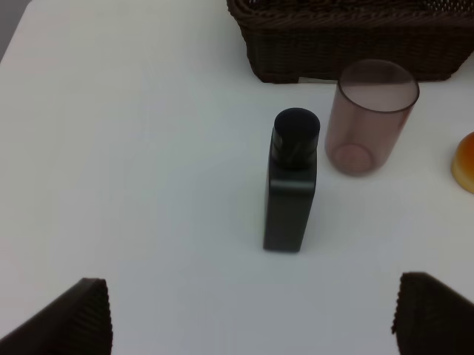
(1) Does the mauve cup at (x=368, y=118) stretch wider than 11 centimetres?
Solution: No
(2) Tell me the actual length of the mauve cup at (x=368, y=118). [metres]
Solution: About 0.107 metres
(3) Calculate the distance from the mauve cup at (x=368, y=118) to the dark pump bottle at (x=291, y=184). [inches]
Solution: About 4.0 inches
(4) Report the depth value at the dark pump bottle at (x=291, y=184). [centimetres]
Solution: About 31.3 centimetres
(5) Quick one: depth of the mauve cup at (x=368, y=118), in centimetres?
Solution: About 36.6 centimetres
